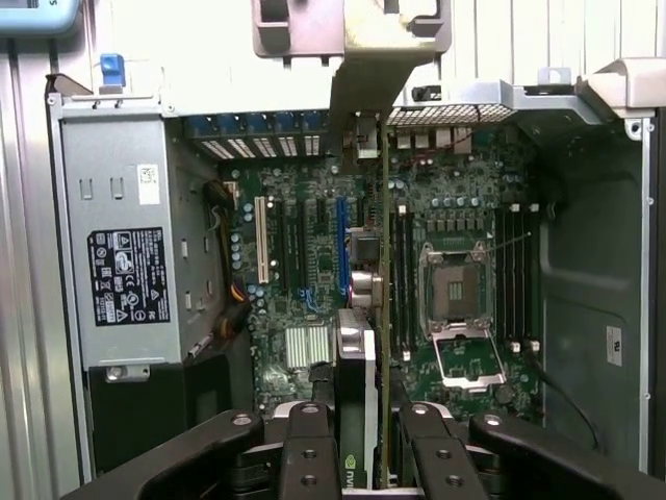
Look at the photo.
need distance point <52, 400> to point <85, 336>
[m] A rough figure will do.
Best guess: 0.23 m.

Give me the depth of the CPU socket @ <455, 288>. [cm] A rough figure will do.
The camera is 43 cm from the CPU socket @ <455, 288>.

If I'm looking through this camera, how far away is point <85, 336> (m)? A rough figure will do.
Maybe 0.27 m.

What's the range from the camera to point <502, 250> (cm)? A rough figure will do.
43 cm, roughly.

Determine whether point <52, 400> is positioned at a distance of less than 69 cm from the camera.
yep

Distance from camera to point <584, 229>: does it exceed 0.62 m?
nope

